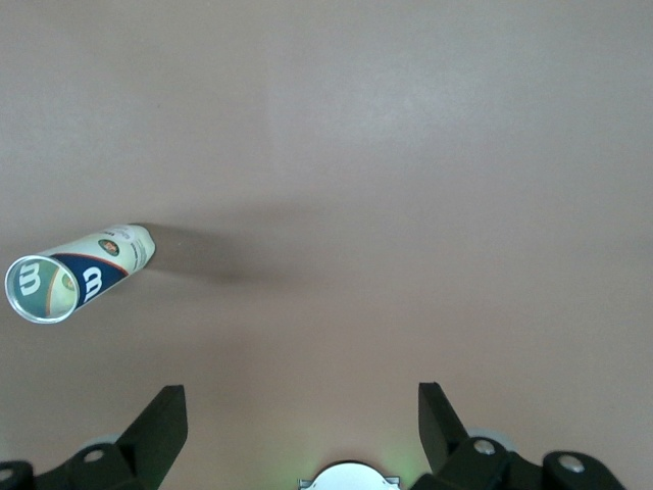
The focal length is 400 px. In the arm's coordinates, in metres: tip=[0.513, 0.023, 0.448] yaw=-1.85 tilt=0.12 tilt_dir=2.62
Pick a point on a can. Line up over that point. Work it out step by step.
Can: at (77, 274)
Going straight down, the gripper lands at: (327, 217)
Error right in the image ≈ -0.262 m
Error up in the image ≈ -0.025 m
Image right, in the arm's axes = (cos(yaw), sin(yaw)) = (cos(-1.85), sin(-1.85)) = (-0.276, -0.961)
Image up, in the arm's axes = (-sin(yaw), cos(yaw)) = (0.961, -0.276)
Move = error right × image right + error up × image up = -0.262 × (-0.276, -0.961) + (-0.025) × (0.961, -0.276) = (0.048, 0.259) m
New position = tip + move = (0.513, 0.023) + (0.048, 0.259) = (0.561, 0.282) m
Distance to move = √(0.048² + 0.259²) = 0.263 m
Lined up to begin with (within 0.02 m)? 0.263 ≥ 0.02, so no
